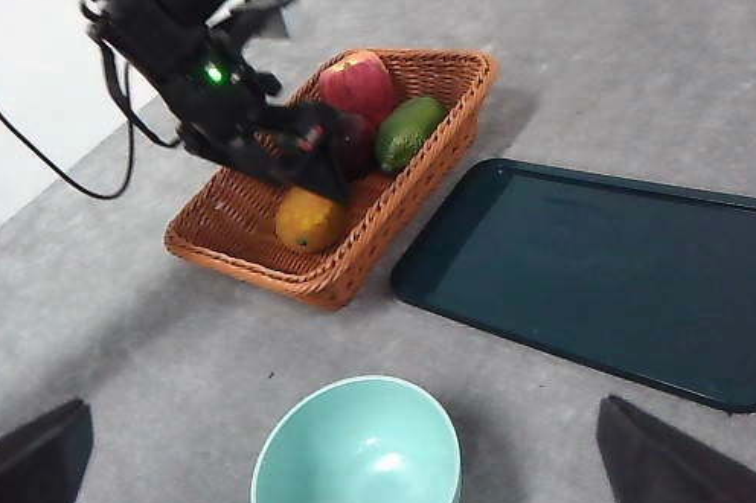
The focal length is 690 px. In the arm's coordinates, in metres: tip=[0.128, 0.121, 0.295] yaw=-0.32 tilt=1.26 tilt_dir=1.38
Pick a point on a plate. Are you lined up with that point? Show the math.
Plate: pixel (607, 281)
Where the gripper would land, going straight down: below the image
Gap right in the image ≈ 0.089 m
Gap up in the image ≈ 0.270 m
Image right, in the arm's axes = (cos(yaw), sin(yaw)) = (cos(-0.32), sin(-0.32)) = (0.949, -0.315)
Image up, in the arm's axes = (-sin(yaw), cos(yaw)) = (0.315, 0.949)
Move = gap right · image right + gap up · image up = 0.089 · (0.949, -0.315) + 0.270 · (0.315, 0.949) = (0.170, 0.228) m
Target = tip + move = (0.128, 0.121) + (0.170, 0.228) = (0.298, 0.349) m
Distance to move = √(0.170² + 0.228²) = 0.284 m
Lined up (within 0.02 m)? 0.284 ≥ 0.02, so no
